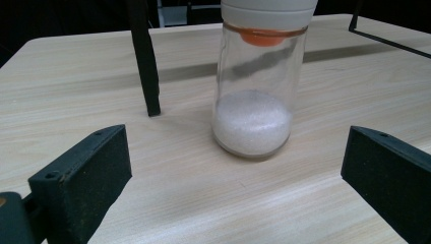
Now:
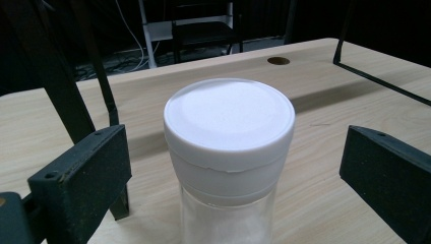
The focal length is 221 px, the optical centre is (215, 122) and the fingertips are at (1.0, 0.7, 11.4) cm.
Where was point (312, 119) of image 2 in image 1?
[327, 65]
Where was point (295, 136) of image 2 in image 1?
[309, 75]
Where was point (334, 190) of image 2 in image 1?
[347, 110]
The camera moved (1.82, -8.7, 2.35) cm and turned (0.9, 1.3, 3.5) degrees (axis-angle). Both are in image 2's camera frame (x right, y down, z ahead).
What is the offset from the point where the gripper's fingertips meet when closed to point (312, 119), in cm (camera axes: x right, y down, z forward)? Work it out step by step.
Same point in image 1: (327, 65)
Lens distortion: small
With the camera's turn undone = (327, 65) rotated by (-0.9, -1.3, -3.5) degrees = (317, 63)
Disparity in y = 63 − 119 = -56 px
Pixels from centre = 63 − 122 = -59 px
Depth = (focal length × move down − pixels from centre × move ahead) ÷ disparity = (221 × (-8.7) − (-59) × 2.35) ÷ (-56) = (-1922.7 − (-138.65)) ÷ (-56) = -1784.05 ÷ (-56) = 31.9 cm
Right of the camera = (x − centre x) × depth ÷ focal length = (312 − 215) × 31.9 ÷ 221 = 14.0 cm
Down from the camera = (y − centre y) × depth ÷ focal length = (119 − 122) × 31.9 ÷ 221 = -0.4 cm
From the fingertips = (right, down, depth) − fingertips = (14.0, -0.4, 31.9) − (1.0, 0.7, 11.4) = (13.0, -1.1, 20.5) cm
Is that point where the fingertips would close? no
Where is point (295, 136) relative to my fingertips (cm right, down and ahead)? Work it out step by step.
Same point in image 1: (309, 75)
Lens distortion: small
With the camera's turn undone = (309, 75) rotated by (-0.9, -1.3, -3.5) degrees = (300, 74)
Disparity in y = 74 − 136 = -62 px
Pixels from centre = 74 − 122 = -48 px
Depth = (focal length × move down − pixels from centre × move ahead) ÷ disparity = (221 × (-8.7) − (-48) × 2.35) ÷ (-62) = (-1922.7 − (-112.8)) ÷ (-62) = -1809.9 ÷ (-62) = 29.2 cm
Right of the camera = (x − centre x) × depth ÷ focal length = (295 − 215) × 29.2 ÷ 221 = 10.6 cm
Down from the camera = (y − centre y) × depth ÷ focal length = (136 − 122) × 29.2 ÷ 221 = 1.8 cm
From the fingertips = (right, down, depth) − fingertips = (10.6, 1.8, 29.2) − (1.0, 0.7, 11.4) = (9.6, 1.1, 17.8) cm
Is that point where the fingertips would close? no
